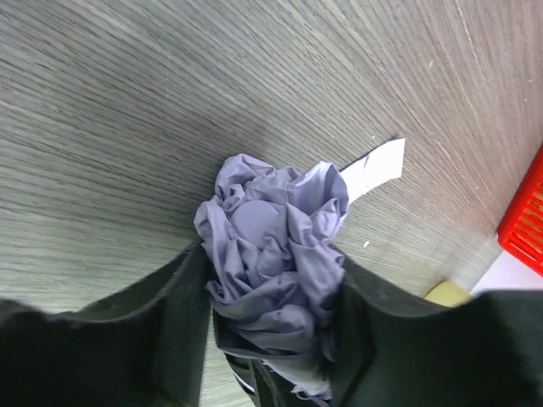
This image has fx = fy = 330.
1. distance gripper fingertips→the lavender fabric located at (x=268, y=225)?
3.5 centimetres
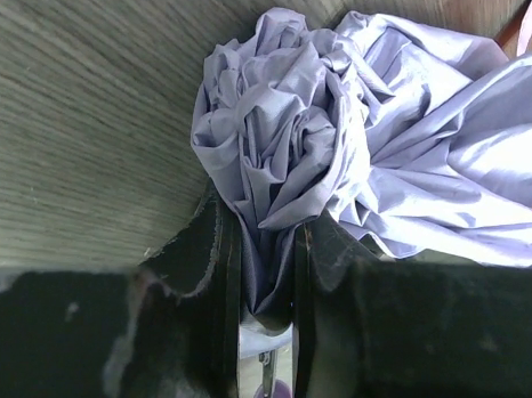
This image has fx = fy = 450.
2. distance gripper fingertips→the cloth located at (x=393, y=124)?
6.2 centimetres
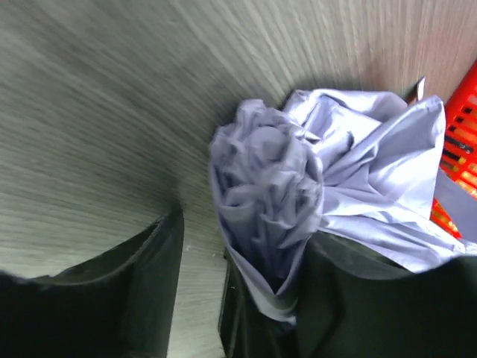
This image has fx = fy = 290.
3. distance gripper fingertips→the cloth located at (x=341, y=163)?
7.9 centimetres
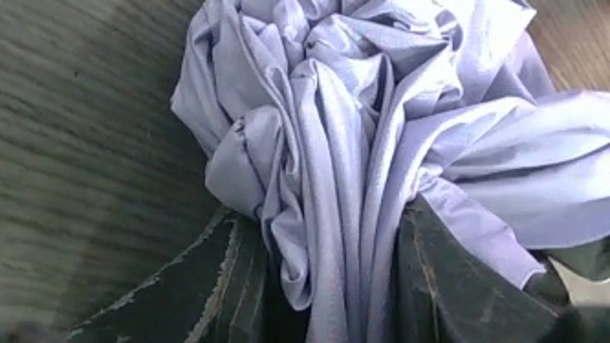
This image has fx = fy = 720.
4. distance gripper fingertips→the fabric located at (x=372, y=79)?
3.3 centimetres
